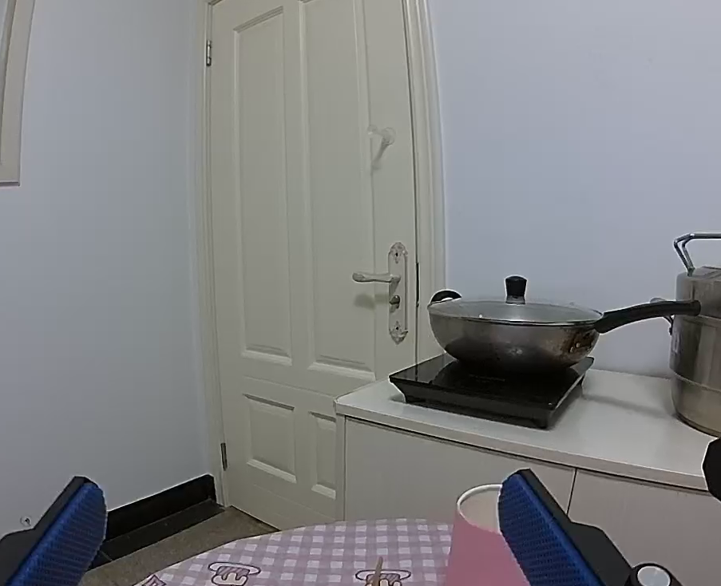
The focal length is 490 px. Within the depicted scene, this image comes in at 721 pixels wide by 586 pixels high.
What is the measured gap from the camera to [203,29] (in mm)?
1637

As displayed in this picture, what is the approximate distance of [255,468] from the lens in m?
1.680

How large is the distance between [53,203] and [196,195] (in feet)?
1.773

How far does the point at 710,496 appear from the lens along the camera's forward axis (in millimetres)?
452

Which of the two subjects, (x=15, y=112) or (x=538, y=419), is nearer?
(x=538, y=419)

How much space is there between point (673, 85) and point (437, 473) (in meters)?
0.910

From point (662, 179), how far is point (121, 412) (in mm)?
1718

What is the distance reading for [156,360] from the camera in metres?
1.641

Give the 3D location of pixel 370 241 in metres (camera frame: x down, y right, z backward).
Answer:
(-0.138, 0.027, -1.319)

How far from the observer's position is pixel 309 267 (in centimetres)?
145.5

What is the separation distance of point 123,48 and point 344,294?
118.7cm

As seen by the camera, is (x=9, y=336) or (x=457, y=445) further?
(x=9, y=336)

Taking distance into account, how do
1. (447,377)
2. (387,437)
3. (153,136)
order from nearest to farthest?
(387,437)
(447,377)
(153,136)

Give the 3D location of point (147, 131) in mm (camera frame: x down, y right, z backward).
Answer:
(-590, -736, -1576)

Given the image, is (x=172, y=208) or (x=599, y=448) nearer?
(x=599, y=448)

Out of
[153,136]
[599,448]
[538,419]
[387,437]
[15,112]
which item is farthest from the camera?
[153,136]

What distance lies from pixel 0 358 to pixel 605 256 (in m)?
1.630

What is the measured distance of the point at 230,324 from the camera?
1691mm

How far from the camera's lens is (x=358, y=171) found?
4.335 ft

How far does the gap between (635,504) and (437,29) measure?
3.697ft

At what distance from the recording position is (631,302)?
0.934m

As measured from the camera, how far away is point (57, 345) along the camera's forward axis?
1346mm

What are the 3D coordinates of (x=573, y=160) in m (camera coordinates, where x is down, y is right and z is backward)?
(-0.294, 0.467, -0.984)
